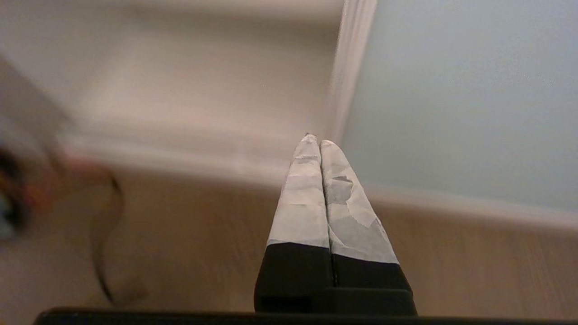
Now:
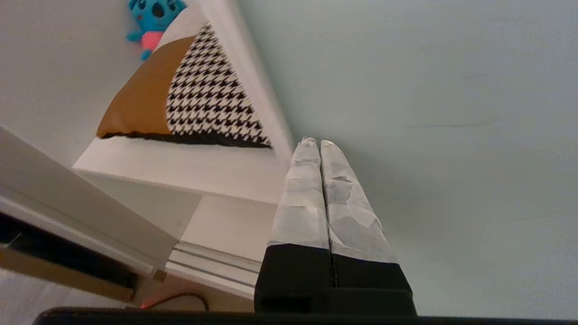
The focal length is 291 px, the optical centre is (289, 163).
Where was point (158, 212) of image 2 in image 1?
[45, 76]
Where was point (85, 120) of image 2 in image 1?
out of view
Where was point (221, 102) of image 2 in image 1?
out of view
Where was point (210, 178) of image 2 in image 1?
out of view
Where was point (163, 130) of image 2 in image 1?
out of view
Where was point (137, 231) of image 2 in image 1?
[16, 93]
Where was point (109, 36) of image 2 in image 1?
out of view
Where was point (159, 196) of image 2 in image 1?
[44, 55]
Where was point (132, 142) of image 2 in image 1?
out of view
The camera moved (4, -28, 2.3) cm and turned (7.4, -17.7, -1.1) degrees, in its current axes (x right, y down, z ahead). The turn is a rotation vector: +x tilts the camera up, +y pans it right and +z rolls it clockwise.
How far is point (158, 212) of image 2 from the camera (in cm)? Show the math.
Match in image 1: (45, 76)
Lens distortion: small
With the camera's turn undone = (45, 76) rotated by (-7.4, 17.7, 1.1) degrees = (175, 124)
Parallax in y = 124 - 212 = -88 px
Pixels from centre = 124 - 163 = -39 px
Depth = (focal length * move down - pixels from centre * move ahead) / parallax = (291 * (-28) - (-39) * 2.3) / (-88) = (-8148 - (-89.7)) / (-88) = -8058.3 / (-88) = 91.6 cm
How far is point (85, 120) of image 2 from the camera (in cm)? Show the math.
Match in image 1: out of view, so can't triangulate
Depth by eye: about 67.1 cm
